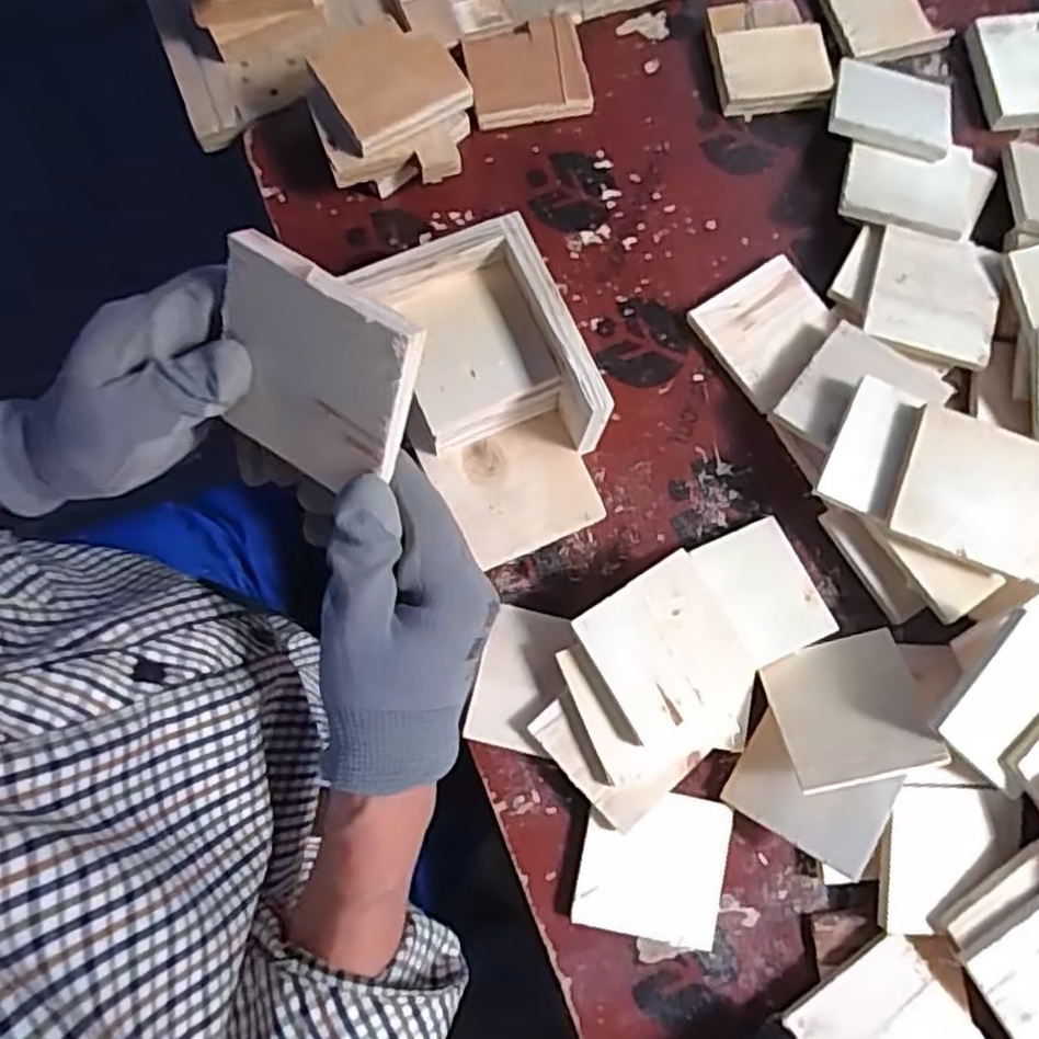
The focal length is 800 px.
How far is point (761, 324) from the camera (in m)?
0.580
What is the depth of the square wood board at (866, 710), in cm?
50.5
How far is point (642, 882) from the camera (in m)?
0.512
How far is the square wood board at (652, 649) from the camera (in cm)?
51.0
